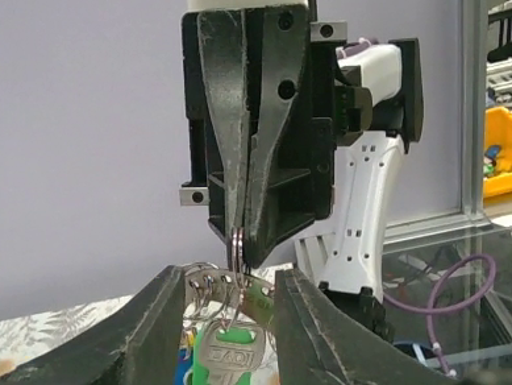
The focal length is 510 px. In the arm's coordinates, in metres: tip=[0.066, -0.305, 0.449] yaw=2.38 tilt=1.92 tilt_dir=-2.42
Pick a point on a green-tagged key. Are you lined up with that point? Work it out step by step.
Green-tagged key: pixel (228, 354)
Spot straight below the gripper: (246, 350)
Gap right in the picture ≈ -0.006 m
Gap up in the picture ≈ 0.002 m
Picture right, in the arm's axes = (cos(yaw), sin(yaw)) = (cos(2.38), sin(2.38)) = (-0.724, 0.690)
Picture up, in the arm's axes = (-sin(yaw), cos(yaw)) = (-0.690, -0.724)
Move = gap right · picture right + gap up · picture up = -0.006 · (-0.724, 0.690) + 0.002 · (-0.690, -0.724) = (0.003, -0.006) m
Target = tip + move = (0.066, -0.305) + (0.003, -0.006) = (0.069, -0.311) m
Distance to move = √(0.003² + (-0.006)²) = 0.007 m
Lined up (within 0.02 m)? 0.007 < 0.02, so yes
